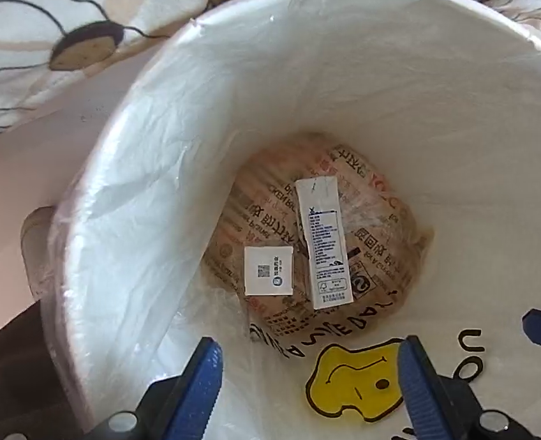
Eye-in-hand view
1. Tell me how far it is between the spot at pixel (462, 261) and the spot at pixel (456, 287). Answer in centimetres. Return JSON.
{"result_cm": 2.1}
2. distance from camera to the spot at pixel (462, 261)? Answer in centimetres. Return JSON.
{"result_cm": 28.2}
3. Which is closer to the camera if you compare the spot at pixel (463, 281) and the spot at pixel (4, 379)? Return JSON.
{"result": "spot at pixel (4, 379)"}
4. From the camera, how far is the spot at pixel (187, 20)? Answer in centimetres. Return JSON.
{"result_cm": 11.3}
5. Is the spot at pixel (456, 287) further away from the camera than the spot at pixel (6, 218)? Return JSON.
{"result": false}
6. What's the depth to the spot at pixel (345, 371)? Answer in centimetres. Return JSON.
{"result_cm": 29.2}
